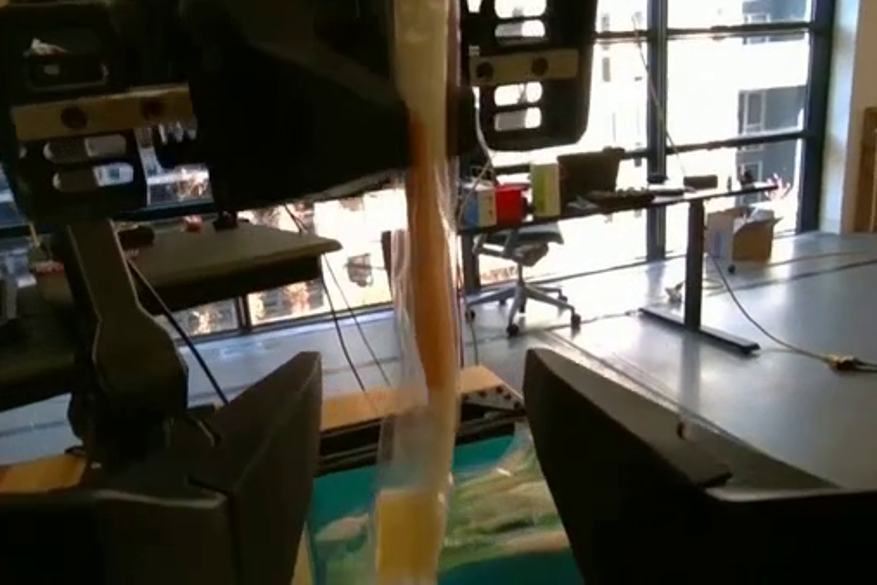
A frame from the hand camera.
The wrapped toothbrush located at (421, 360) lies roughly 0.3 centimeters from the fingertips.
